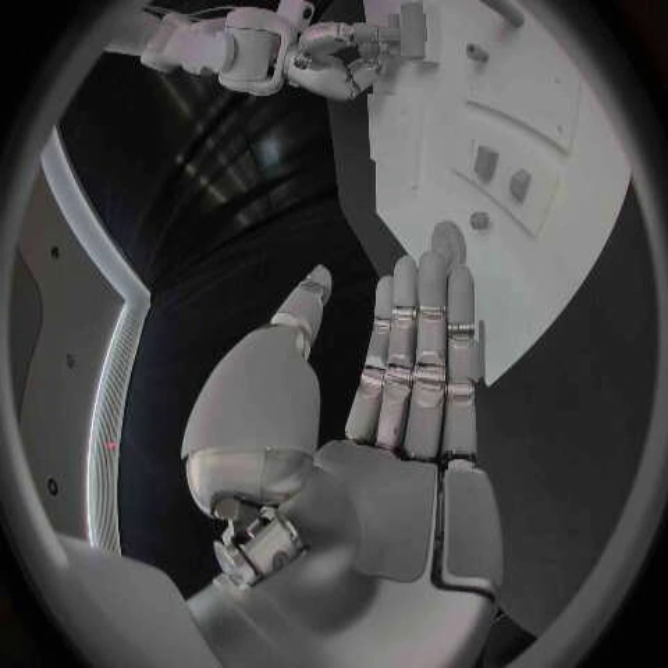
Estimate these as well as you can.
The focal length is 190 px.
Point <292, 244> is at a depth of forty-four inches.
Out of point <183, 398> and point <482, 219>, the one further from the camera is point <183, 398>.
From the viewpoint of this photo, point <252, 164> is thirty-eight inches away.
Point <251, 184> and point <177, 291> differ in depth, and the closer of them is point <251, 184>.
